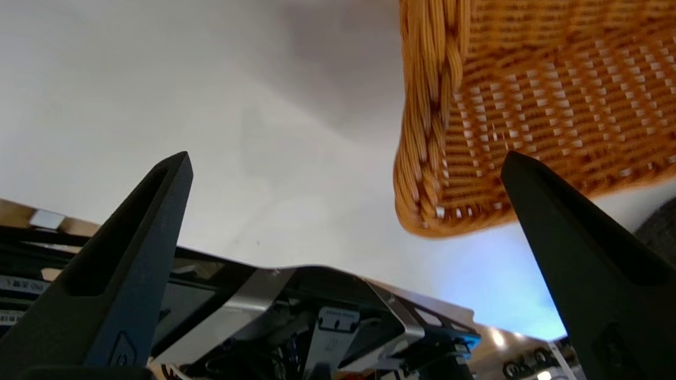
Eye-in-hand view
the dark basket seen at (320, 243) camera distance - dark basket not visible
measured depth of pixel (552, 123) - 21 centimeters
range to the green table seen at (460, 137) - not in frame
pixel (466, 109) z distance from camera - 21 centimeters
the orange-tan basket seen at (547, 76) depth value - 21 centimeters
